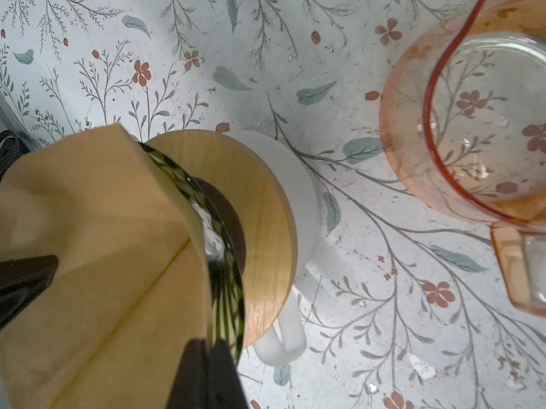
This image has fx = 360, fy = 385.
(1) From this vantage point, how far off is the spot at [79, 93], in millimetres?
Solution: The camera is 288 millimetres from the spot at [79, 93].
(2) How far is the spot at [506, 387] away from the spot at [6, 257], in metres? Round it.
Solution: It comes to 0.26 metres.
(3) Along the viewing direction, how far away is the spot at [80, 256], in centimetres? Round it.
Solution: 13 centimetres from the camera.
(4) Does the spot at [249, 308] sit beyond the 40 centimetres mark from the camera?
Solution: Nope.
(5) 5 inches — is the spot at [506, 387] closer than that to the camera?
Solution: Nope.
